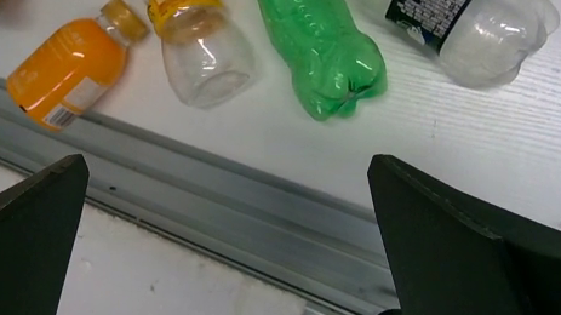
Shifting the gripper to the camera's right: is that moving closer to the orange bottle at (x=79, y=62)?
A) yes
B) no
B) no
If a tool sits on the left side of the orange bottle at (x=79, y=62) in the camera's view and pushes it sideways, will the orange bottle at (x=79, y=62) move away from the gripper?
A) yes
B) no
B) no
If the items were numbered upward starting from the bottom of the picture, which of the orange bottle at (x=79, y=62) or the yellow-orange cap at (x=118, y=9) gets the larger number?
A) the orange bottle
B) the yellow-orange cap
B) the yellow-orange cap
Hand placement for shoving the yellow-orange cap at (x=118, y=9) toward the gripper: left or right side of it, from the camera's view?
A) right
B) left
B) left
